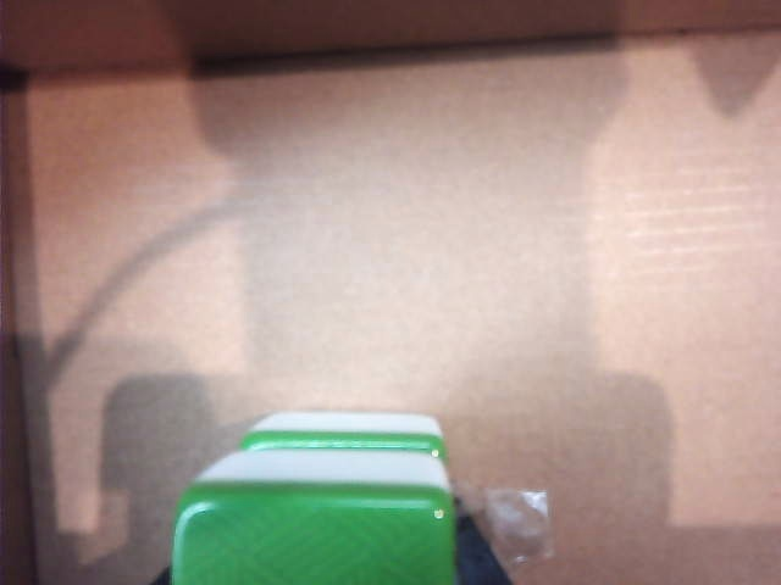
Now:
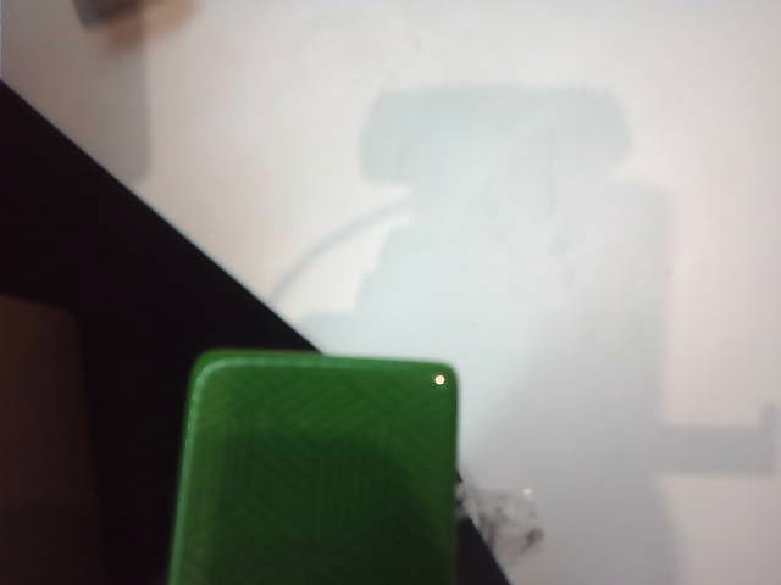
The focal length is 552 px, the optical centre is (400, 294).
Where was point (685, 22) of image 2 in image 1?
out of view
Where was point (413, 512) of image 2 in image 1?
moved
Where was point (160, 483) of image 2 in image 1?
out of view
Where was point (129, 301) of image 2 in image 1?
out of view
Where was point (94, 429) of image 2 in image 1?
out of view
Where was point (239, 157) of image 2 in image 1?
out of view
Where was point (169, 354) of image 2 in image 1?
out of view
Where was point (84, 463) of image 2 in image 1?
out of view
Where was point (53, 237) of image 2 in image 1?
out of view
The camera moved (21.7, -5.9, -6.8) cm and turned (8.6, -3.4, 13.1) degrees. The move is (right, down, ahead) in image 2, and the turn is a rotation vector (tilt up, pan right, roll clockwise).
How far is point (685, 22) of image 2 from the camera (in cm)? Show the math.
Match in image 1: out of view, so can't triangulate
Depth by eye ≈ 18.1 cm
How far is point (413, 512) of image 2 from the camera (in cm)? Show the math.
Match in image 1: it moved, so can't triangulate
Depth by eye ≈ 5.8 cm
